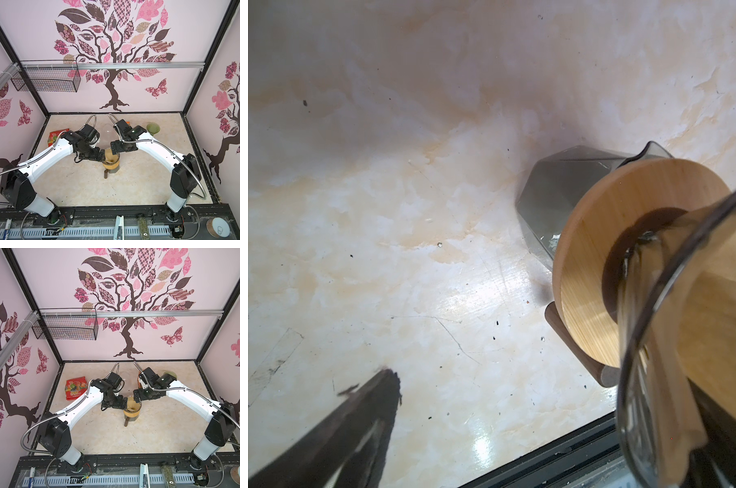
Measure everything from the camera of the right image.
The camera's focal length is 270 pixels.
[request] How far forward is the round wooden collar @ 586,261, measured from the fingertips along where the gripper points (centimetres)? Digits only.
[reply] 4.0
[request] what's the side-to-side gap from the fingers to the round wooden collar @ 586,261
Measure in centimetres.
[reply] right: 2.9
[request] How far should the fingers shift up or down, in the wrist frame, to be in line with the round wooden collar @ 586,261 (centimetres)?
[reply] up: 2.3
